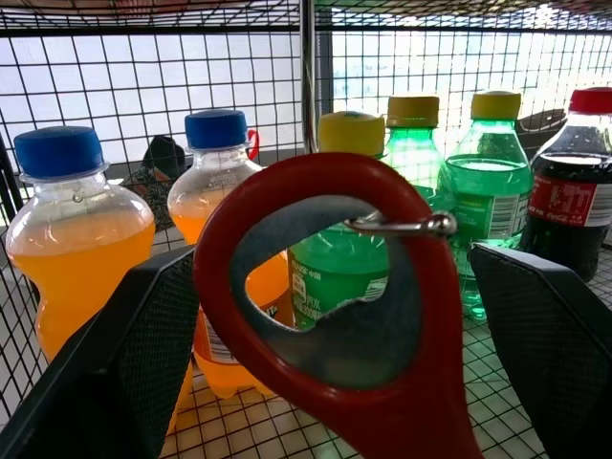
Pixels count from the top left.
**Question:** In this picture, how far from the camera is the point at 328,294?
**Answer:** 18.4 centimetres

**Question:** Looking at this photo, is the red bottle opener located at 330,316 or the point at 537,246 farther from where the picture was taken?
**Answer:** the point at 537,246

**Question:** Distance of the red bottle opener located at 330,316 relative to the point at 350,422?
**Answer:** 2.2 centimetres

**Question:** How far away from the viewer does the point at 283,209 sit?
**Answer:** 7.0 centimetres

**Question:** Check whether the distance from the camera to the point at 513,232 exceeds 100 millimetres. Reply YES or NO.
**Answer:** YES

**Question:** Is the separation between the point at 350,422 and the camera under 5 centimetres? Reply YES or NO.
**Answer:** NO

